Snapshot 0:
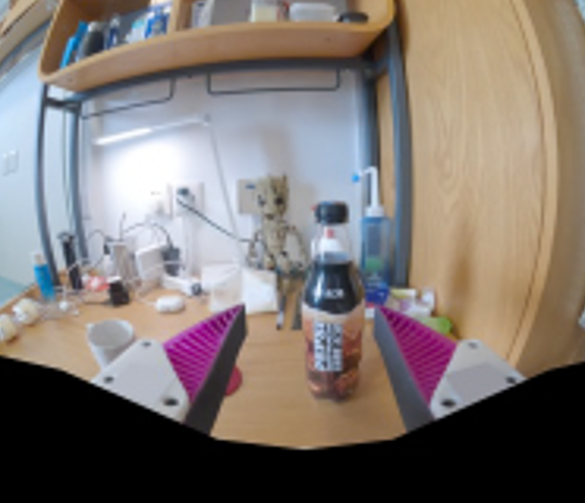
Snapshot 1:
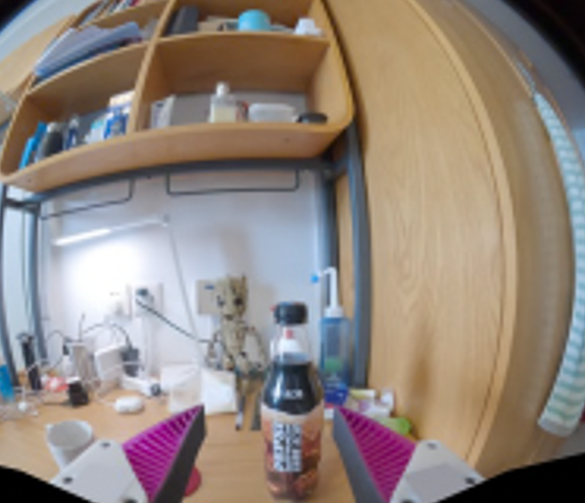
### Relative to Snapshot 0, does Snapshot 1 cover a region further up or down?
up

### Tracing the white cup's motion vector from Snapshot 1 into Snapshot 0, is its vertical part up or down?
up

